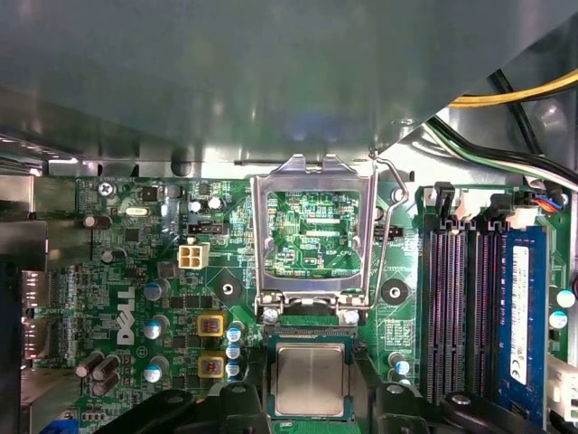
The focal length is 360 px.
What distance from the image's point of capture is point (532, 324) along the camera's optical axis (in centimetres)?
13.4

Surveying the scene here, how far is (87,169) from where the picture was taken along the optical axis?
0.557 ft

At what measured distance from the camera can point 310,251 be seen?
161mm

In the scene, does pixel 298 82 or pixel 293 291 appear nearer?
pixel 298 82

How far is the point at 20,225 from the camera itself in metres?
0.131

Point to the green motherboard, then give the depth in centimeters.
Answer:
(136, 272), 16.1 centimeters

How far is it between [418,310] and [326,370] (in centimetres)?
5.0

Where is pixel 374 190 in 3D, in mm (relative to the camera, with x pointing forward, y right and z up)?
(131, 31, 11)

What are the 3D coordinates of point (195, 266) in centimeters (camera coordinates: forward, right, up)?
(15.2, -4.0, -1.9)

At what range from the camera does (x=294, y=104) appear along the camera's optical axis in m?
0.082

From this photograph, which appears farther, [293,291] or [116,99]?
[293,291]

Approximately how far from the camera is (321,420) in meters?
0.157

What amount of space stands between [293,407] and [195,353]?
0.050 m

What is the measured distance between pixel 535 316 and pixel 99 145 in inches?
6.94

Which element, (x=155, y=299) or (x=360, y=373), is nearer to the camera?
(x=360, y=373)

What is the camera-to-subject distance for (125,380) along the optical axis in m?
0.161

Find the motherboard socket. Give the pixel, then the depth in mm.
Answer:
(308, 329), 157 mm

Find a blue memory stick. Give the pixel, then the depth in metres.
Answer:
(519, 308), 0.141 metres

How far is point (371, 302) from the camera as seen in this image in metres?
0.157

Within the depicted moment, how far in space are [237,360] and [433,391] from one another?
0.088 meters
